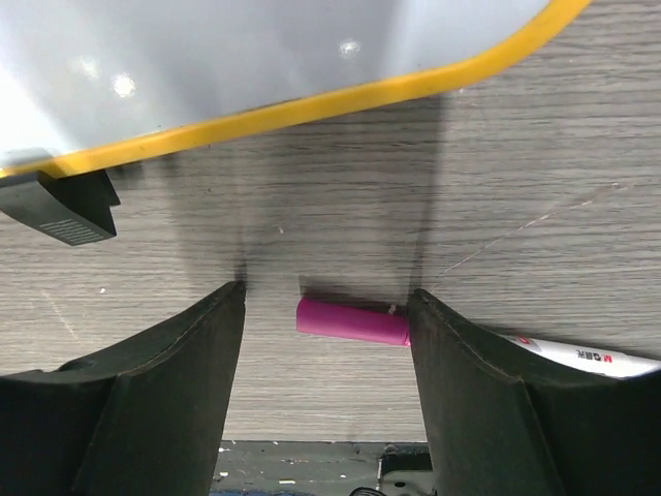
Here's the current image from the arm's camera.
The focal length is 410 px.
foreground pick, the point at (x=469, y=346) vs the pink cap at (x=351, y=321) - the point at (x=469, y=346)
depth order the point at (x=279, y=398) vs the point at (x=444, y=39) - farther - the point at (x=279, y=398)
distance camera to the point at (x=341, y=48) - 70 mm
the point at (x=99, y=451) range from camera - 60 mm
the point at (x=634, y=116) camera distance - 111 mm
